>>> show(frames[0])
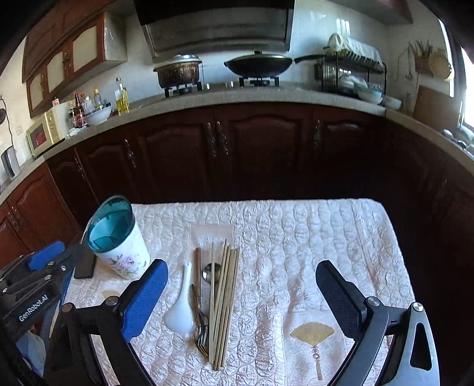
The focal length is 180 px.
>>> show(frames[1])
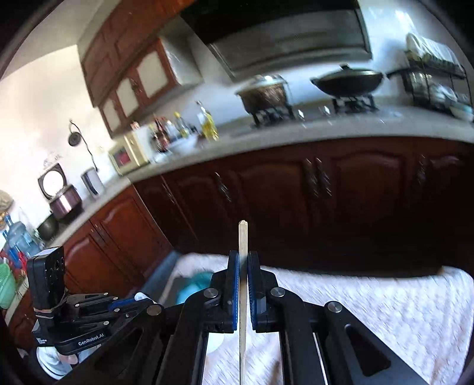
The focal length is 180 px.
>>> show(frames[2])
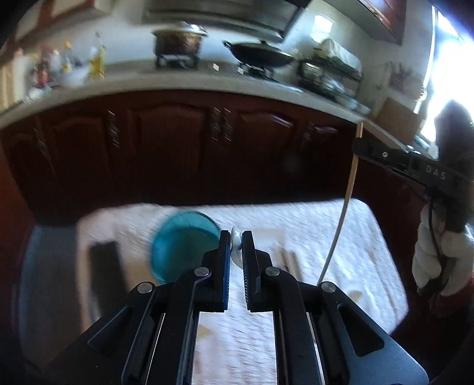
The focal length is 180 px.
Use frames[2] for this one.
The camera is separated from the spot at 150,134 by 60 centimeters.
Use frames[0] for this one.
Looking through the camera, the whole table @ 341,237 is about 32 centimeters away.
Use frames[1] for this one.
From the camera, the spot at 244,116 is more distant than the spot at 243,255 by 104 centimeters.
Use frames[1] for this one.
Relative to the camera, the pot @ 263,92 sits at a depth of 67 centimeters.
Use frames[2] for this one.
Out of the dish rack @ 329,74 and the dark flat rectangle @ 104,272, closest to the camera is the dark flat rectangle.
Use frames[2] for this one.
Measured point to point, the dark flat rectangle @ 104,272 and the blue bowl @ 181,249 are 19 centimeters apart.
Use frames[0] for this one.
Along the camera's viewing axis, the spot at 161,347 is 19 centimeters out.
